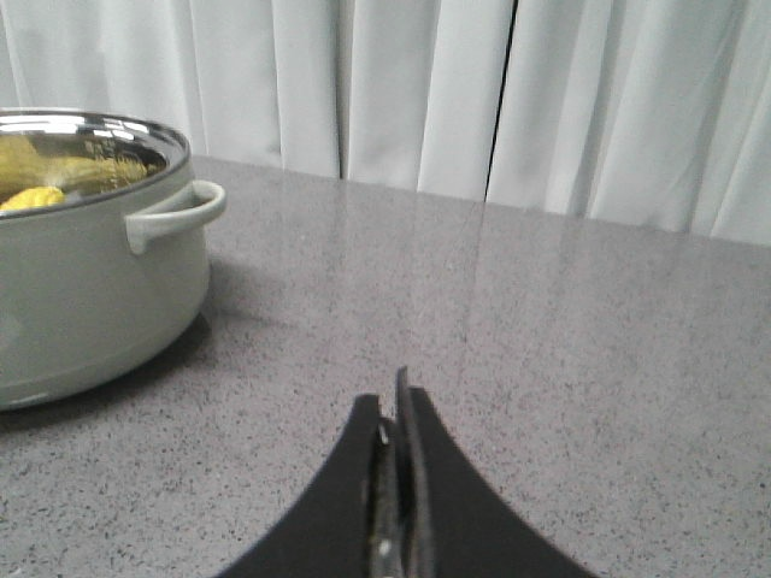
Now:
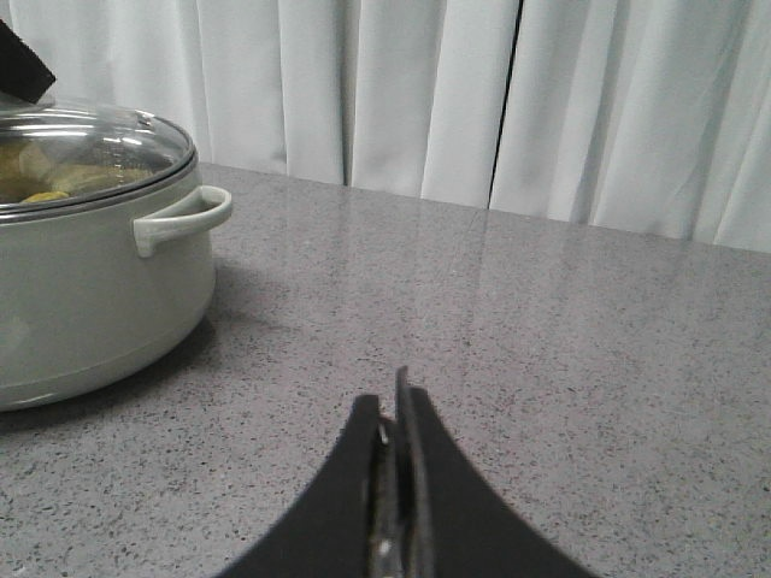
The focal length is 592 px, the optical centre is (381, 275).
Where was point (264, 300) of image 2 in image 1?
[259, 296]
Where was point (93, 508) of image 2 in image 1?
[88, 509]
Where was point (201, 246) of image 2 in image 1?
[195, 242]
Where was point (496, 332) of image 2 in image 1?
[493, 328]
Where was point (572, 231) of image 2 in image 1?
[569, 225]
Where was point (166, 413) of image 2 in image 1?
[162, 412]
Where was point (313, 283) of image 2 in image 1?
[309, 278]
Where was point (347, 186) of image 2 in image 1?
[343, 179]
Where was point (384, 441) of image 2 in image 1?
on the gripper
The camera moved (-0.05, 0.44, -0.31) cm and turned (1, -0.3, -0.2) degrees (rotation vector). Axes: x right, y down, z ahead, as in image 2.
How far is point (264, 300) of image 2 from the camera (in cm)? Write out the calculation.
Match in image 1: (259, 296)
Lens distortion: small
Without the rotation = (259, 296) rotated by (-1, 0.3, 0.2) degrees = (262, 306)
Disparity in y = 306 - 300 = 6 px, too small to triangulate
Depth ~ 52.0 cm
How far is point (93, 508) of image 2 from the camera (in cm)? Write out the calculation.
Match in image 1: (88, 509)
Lens distortion: small
Without the rotation = (88, 509) rotated by (-1, 0.3, 0.2) degrees = (89, 519)
Disparity in y = 519 - 508 = 11 px
Pixels from centre = 519 - 275 = 244 px
Depth = (focal length * move down - pixels from centre * move ahead) / disparity = (592 * 0.44 - 244 * (-0.31)) / 11 = (260.48 - (-75.64)) / 11 = 336.12 / 11 = 30.6 cm
